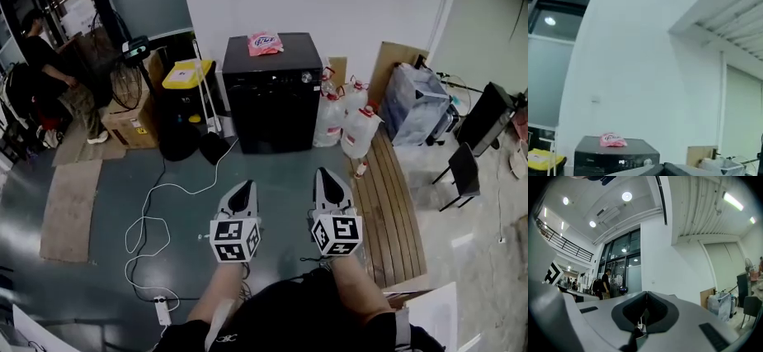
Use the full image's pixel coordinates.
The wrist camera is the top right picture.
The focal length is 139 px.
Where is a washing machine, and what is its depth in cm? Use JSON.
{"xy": [616, 157], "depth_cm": 84.1}
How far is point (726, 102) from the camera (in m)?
2.598
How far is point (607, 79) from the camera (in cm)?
156.7
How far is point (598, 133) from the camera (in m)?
1.484
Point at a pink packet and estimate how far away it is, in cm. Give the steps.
Pixel: (612, 140)
Edge pixels: (599, 139), (623, 139)
Apparent size = 623 − 599 = 24 px
Physical size ≈ 19.6 cm
Distance from the camera = focal length × physical size ÷ apparent size = 139 × 19.6 ÷ 24 = 113.5 cm
